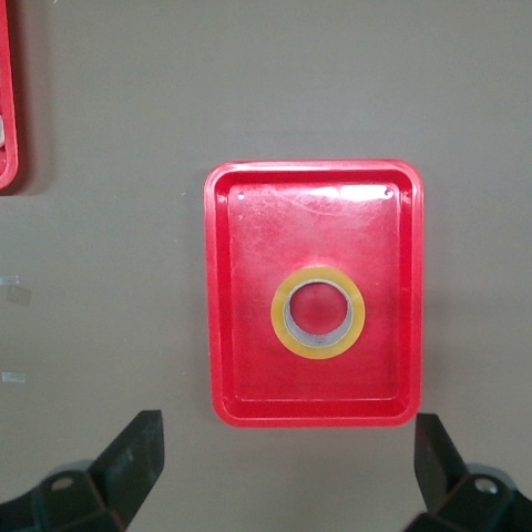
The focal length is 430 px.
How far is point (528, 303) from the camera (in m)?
0.555
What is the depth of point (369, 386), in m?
0.566
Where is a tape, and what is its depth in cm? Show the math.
Pixel: (313, 346)
Endpoints: (272, 318), (363, 308)
Span in the image = √((363 - 272)² + (318 - 308)²) = 92 px
Physical span ≈ 10.9 cm
Depth = focal length × physical span / span in the image = 430 × 10.9 / 92 = 50.9 cm
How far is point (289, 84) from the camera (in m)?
0.531
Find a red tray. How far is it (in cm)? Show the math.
Pixel: (327, 232)
Endpoints: (313, 161), (317, 424)
Span in the image = √((317 - 313)² + (424 - 161)²) = 263 px
Physical span ≈ 32.8 cm
Depth = focal length × physical span / span in the image = 430 × 32.8 / 263 = 53.6 cm
